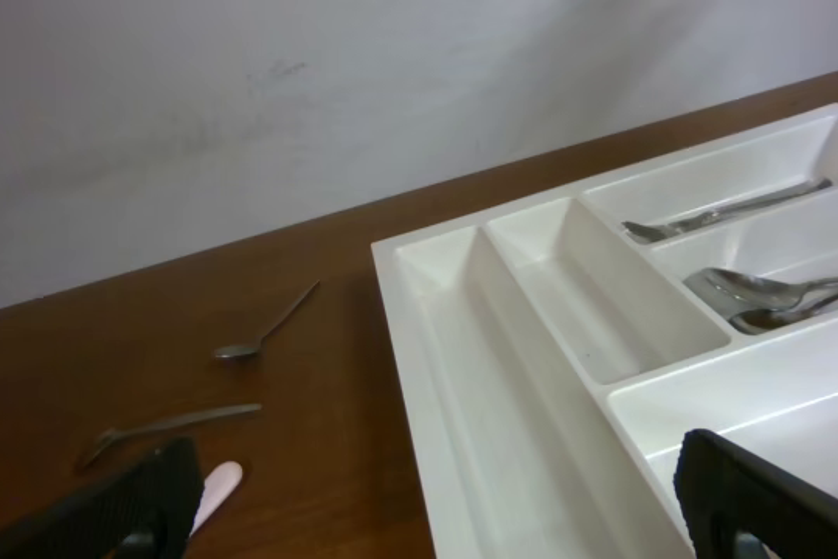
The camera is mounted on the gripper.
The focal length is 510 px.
Prompt: To drop the tray seen at (556, 334) out of the shot soonest, which way should the camera pan, right or left?
Response: left

Prompt: Would the test x < width / 2 evaluate to true for the metal spoon seen at (756, 320)?
Response: no

Prompt: If the gripper pulled the metal spoon seen at (756, 320) sideways toward itself, which way would the metal spoon seen at (756, 320) slide, left or right, from the camera's view?
Response: left

